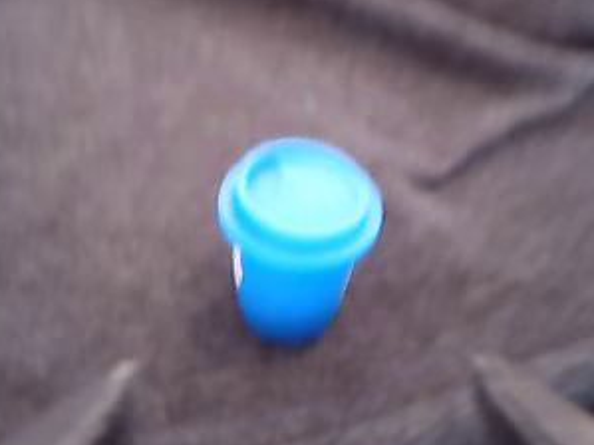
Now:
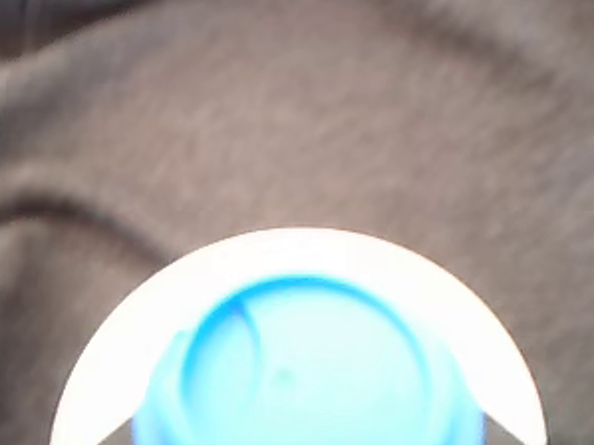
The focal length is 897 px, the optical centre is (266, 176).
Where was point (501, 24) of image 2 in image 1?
out of view
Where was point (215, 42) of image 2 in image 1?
out of view
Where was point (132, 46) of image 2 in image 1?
out of view
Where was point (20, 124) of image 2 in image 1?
out of view
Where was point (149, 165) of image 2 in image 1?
out of view
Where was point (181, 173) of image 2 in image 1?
out of view
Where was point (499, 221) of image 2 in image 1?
out of view
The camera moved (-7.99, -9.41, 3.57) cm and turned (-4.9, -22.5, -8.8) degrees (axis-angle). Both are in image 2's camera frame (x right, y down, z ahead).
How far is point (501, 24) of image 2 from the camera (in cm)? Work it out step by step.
Same point in image 1: out of view, so can't triangulate
Depth by eye ≈ 33.2 cm
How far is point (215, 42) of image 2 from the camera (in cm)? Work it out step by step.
Same point in image 1: out of view, so can't triangulate
Depth by eye ≈ 33.9 cm
